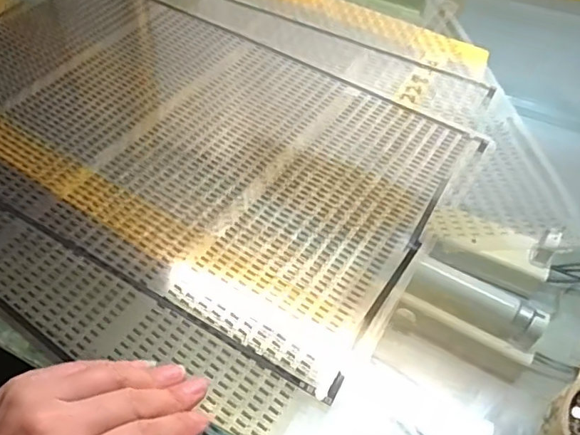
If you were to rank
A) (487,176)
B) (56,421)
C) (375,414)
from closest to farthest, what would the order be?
(56,421) → (487,176) → (375,414)

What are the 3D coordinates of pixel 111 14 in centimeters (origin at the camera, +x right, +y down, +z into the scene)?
(-18.1, -20.6, 52.0)

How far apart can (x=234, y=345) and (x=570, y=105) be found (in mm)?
653

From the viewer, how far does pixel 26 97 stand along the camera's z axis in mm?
428

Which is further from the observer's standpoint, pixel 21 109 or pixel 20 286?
pixel 21 109

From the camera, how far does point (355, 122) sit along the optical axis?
45.5cm

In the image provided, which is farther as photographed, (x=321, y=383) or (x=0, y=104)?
(x=0, y=104)

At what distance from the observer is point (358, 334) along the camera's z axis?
1.060 feet

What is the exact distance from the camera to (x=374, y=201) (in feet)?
1.313

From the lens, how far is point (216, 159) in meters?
0.404

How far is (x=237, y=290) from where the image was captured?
332 mm

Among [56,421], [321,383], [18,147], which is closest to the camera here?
[56,421]

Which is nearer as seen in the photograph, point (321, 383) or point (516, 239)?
point (321, 383)

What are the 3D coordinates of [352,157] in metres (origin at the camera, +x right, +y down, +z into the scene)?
(0.046, -0.046, 0.428)

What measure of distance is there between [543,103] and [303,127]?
488 mm

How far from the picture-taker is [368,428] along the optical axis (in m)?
0.477

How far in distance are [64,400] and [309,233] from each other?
0.648 ft

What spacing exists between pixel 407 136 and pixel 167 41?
24.1cm

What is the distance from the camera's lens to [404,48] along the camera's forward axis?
53.7 cm

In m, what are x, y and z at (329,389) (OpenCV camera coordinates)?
(0.020, 0.095, 0.299)

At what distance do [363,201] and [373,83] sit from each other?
0.145 m

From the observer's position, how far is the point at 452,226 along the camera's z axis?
1.297 feet

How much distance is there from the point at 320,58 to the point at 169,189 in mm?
216
